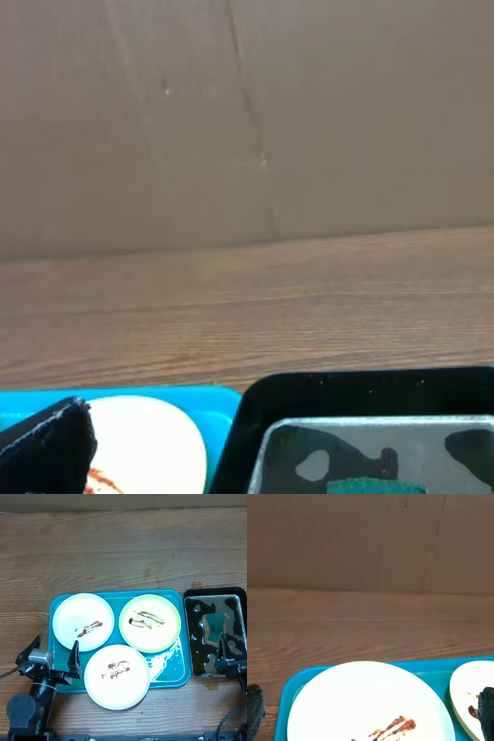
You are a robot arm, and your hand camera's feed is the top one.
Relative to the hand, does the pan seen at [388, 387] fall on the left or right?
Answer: right
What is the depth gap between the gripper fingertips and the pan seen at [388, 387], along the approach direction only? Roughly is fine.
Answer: 18 cm
